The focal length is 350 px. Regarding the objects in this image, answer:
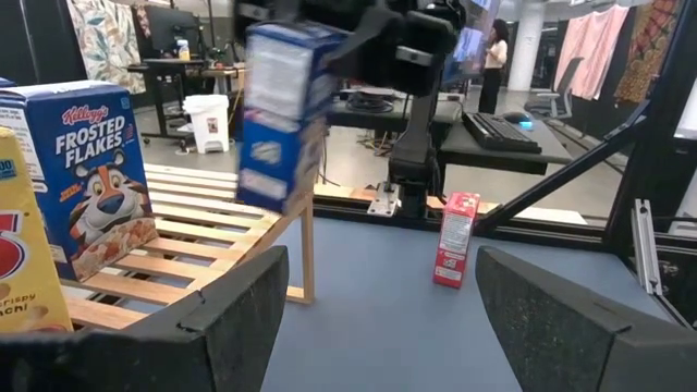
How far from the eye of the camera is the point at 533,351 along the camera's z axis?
78 mm

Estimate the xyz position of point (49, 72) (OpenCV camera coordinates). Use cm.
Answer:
(-373.1, -156.9, 431.4)

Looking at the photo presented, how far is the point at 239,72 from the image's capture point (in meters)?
4.55

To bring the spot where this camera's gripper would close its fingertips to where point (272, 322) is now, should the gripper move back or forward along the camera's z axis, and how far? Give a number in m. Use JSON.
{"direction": "back", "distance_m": 0.019}

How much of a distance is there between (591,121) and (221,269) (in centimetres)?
506.2

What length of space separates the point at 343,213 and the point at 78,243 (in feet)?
1.66

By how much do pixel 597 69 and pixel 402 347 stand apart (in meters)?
5.05

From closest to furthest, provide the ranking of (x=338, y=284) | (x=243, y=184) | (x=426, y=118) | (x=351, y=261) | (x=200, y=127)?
(x=243, y=184) < (x=338, y=284) < (x=351, y=261) < (x=426, y=118) < (x=200, y=127)

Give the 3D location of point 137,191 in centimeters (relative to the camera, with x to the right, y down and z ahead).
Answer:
(-16.4, -0.6, 26.9)

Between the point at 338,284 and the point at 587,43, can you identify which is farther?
the point at 587,43

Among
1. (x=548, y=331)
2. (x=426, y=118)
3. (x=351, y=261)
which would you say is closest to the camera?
(x=548, y=331)

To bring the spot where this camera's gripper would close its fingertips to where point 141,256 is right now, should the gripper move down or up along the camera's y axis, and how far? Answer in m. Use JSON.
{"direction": "down", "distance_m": 0.025}

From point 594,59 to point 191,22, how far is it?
475.6 centimetres

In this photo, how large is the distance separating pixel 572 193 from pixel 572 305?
336.8cm

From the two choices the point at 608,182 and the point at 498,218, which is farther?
the point at 608,182

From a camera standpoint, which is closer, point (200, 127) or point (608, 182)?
point (608, 182)

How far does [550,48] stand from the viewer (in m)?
4.88

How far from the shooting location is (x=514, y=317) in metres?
0.09

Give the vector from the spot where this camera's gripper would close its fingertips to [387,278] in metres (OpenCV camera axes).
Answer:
(0.043, 0.099, 0.421)

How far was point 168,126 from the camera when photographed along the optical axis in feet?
14.04

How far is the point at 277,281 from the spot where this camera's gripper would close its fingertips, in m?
0.03

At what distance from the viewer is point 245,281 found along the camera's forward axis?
0.260ft

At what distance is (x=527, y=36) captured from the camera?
4.80 metres

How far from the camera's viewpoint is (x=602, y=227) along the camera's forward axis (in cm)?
64.3

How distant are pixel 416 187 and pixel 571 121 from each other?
4.91m

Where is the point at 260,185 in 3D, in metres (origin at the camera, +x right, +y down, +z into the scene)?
(-0.063, -0.010, 0.247)

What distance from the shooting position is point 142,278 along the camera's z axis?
25.6 centimetres
